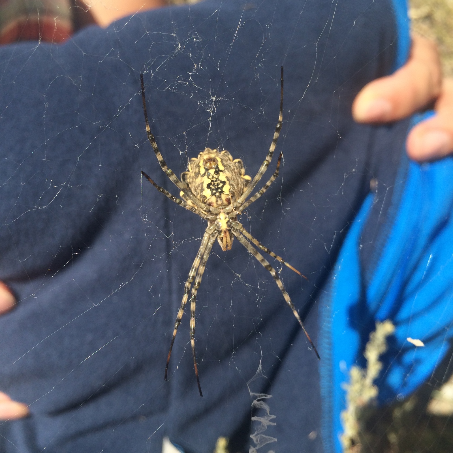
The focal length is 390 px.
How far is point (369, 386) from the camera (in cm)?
11.9
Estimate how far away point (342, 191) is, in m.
0.113
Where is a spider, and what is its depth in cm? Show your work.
Pixel: (221, 211)
Endpoints: (201, 395), (282, 69)
Size in pixels = sqrt((282 - 201)**2 + (395 - 69)**2) = 336 px
Physical size ~ 6.6 cm
Depth = focal length * physical size / size in pixels = 390 * 6.6 / 336 = 7.7 cm
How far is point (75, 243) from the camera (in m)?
0.084
